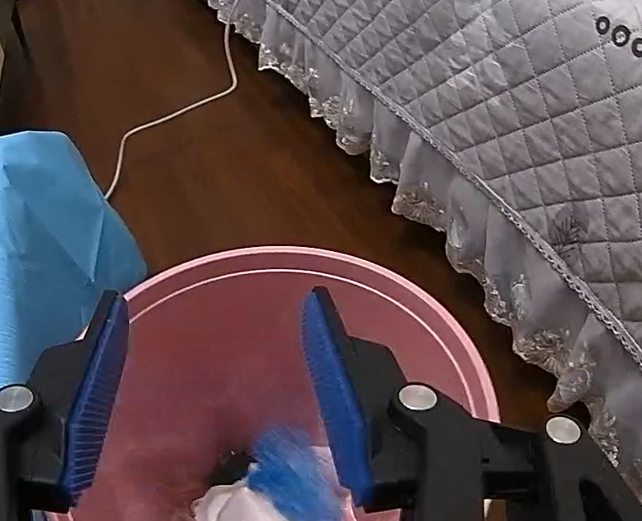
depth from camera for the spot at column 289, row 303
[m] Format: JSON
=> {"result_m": 0.352}
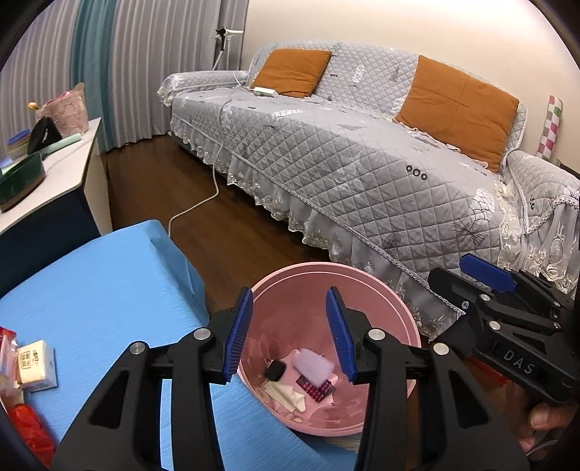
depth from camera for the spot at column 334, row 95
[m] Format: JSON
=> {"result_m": 1.077}
